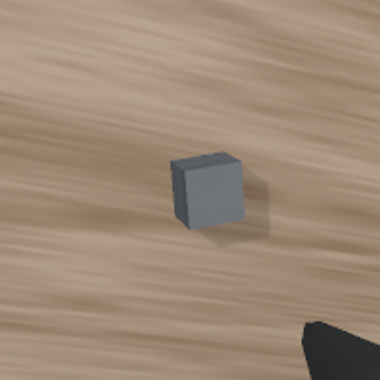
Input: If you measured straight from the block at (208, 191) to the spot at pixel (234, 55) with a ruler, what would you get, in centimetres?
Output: ~5.2 centimetres
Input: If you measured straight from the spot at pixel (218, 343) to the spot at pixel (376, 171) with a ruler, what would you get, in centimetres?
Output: ~9.8 centimetres
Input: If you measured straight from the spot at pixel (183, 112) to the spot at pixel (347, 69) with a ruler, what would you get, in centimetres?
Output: ~6.9 centimetres
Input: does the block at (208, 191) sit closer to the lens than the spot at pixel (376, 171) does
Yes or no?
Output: Yes
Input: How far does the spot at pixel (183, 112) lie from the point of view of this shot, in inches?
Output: Looks like 10.2 inches.
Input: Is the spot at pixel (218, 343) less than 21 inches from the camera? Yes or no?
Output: Yes
